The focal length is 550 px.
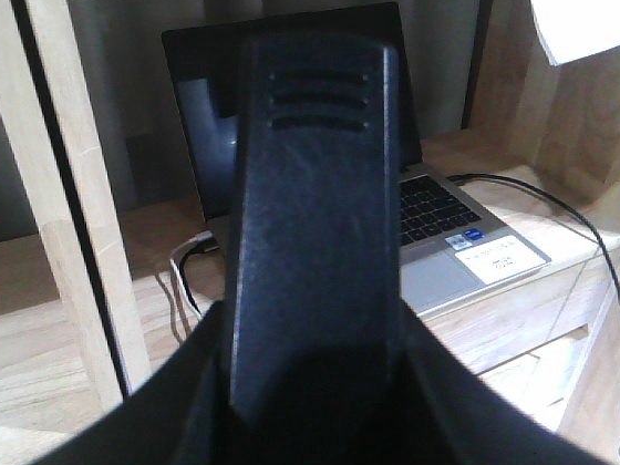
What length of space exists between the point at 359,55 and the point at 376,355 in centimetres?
5.2

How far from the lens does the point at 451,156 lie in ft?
2.556

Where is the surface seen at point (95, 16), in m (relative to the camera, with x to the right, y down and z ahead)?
(-0.239, -0.242, 0.602)

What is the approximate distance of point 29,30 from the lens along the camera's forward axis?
261 millimetres

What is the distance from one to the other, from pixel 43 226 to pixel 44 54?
0.096m

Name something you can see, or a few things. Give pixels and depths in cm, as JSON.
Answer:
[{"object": "black stapler", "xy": [311, 213], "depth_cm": 9.1}]

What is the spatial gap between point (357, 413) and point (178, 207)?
0.617 m

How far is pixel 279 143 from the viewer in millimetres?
94

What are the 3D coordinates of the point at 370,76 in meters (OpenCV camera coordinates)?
(0.011, -0.028, 0.096)

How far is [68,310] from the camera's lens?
34.7 cm

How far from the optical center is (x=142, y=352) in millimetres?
400

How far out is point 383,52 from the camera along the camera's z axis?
0.097m

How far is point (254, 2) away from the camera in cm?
66.5

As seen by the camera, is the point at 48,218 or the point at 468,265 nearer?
the point at 48,218

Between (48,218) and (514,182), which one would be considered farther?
(514,182)

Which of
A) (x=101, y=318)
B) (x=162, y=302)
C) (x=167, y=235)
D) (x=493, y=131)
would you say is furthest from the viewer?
(x=493, y=131)

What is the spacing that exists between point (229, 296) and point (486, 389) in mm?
41

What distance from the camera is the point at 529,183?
72.0 centimetres
